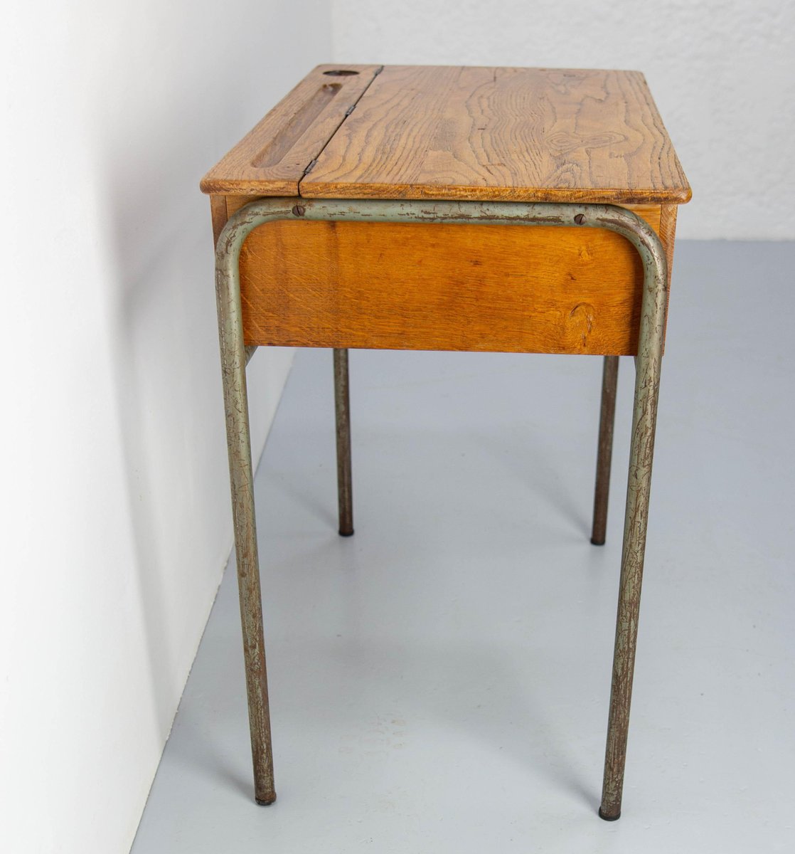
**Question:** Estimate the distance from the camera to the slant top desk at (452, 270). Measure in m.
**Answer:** 1.74m from the camera.

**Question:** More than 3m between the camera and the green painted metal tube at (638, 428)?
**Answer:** Nope.

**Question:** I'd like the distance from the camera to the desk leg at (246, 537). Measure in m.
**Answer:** Approximately 1.86m.

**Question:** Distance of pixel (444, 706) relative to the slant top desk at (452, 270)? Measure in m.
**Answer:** Around 0.66m.

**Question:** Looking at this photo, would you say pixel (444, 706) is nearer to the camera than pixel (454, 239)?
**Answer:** Nope.

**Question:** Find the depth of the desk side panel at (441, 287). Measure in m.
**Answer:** I'd estimate 1.75m.

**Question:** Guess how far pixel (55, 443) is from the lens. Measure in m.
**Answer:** About 1.65m from the camera.

